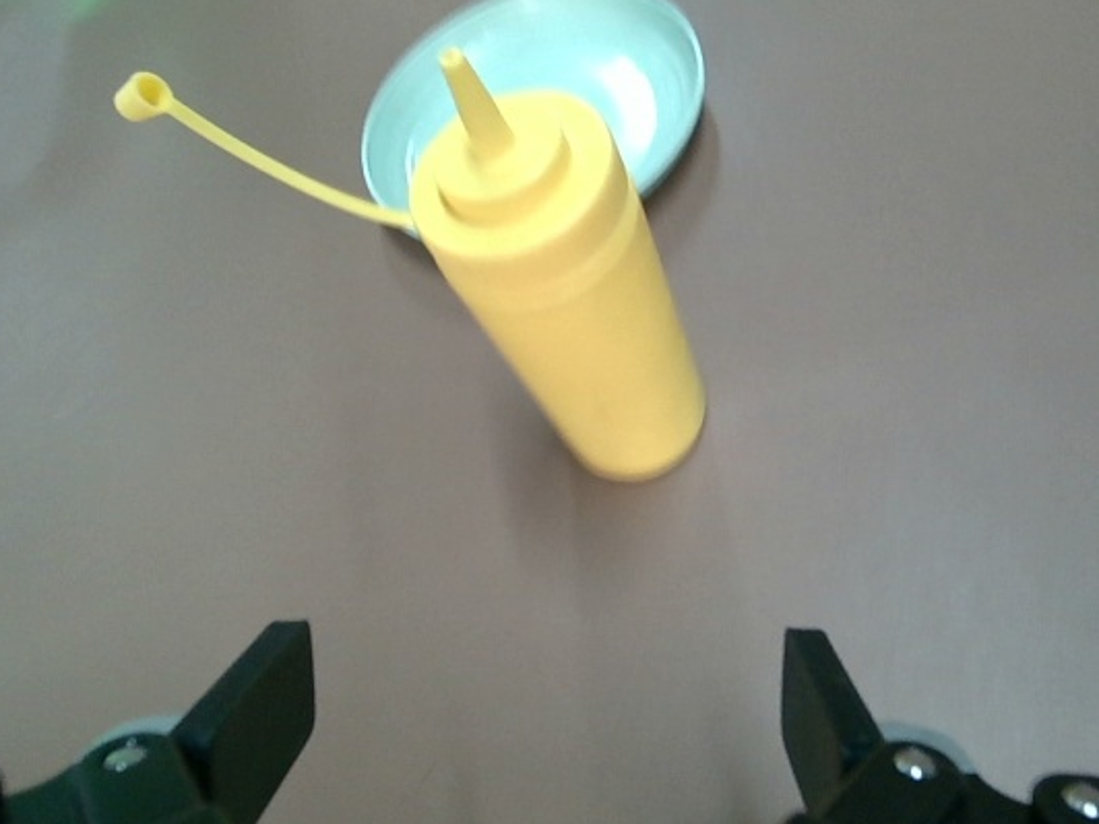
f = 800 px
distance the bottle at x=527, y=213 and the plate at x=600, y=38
About 12.4 inches.
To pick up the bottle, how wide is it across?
2.3 inches wide.
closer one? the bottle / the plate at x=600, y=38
That would be the bottle.
